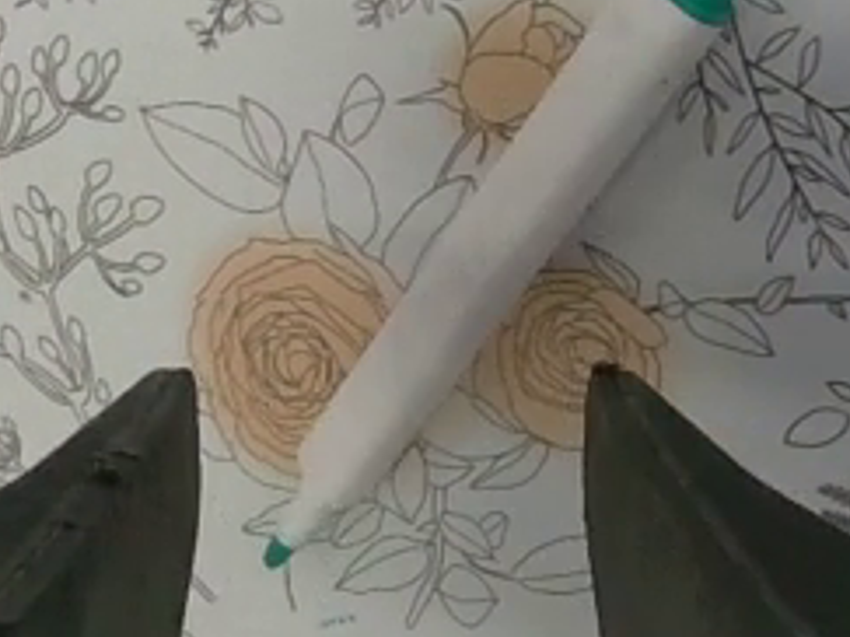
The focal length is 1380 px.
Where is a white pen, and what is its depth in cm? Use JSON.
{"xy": [491, 246], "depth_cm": 18.3}
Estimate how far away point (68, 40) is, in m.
0.208
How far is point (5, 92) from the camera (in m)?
0.216
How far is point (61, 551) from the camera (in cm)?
9.4
